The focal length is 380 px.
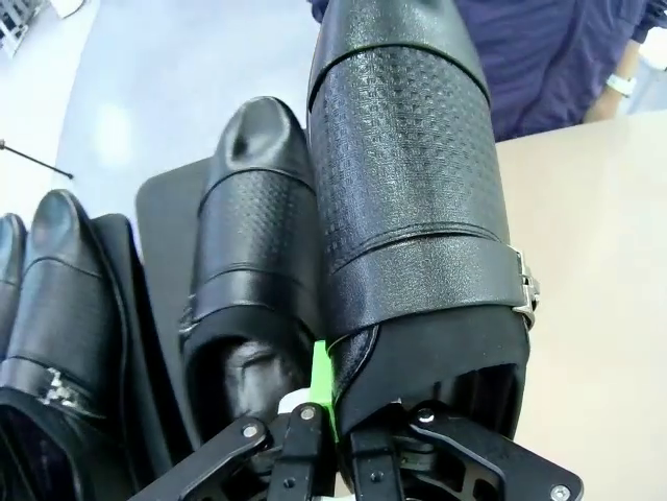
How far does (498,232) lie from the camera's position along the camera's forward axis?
4.24 inches

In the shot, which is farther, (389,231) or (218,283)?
(218,283)

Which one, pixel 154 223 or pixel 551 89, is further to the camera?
pixel 551 89

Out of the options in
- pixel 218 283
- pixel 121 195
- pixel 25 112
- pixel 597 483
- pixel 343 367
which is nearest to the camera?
pixel 343 367

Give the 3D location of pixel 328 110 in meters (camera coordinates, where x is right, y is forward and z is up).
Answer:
(-0.002, 0.119, 0.049)

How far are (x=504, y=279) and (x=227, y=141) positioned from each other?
0.19 metres

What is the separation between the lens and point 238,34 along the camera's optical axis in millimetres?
1479

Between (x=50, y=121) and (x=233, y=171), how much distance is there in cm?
194.5

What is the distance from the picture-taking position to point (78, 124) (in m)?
1.41

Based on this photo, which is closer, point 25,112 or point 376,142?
point 376,142

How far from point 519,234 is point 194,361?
1.076 feet

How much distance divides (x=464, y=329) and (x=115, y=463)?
23.9 centimetres

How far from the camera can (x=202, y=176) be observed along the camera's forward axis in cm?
26.5

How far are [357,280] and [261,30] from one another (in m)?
1.75

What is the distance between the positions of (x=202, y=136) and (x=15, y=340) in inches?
49.53

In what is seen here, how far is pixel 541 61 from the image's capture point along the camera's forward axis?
0.33m

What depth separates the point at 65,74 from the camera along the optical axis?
1.55m

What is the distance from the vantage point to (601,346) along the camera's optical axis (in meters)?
0.31

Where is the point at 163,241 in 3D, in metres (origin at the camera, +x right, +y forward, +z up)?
(-0.128, 0.261, 0.012)

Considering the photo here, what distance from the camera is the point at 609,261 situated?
340 millimetres

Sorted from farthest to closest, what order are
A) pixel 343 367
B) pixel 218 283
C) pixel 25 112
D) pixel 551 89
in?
1. pixel 25 112
2. pixel 551 89
3. pixel 218 283
4. pixel 343 367

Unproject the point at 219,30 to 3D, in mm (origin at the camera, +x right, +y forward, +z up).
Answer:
(-551, 1507, 1076)

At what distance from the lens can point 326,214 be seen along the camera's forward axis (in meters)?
0.12
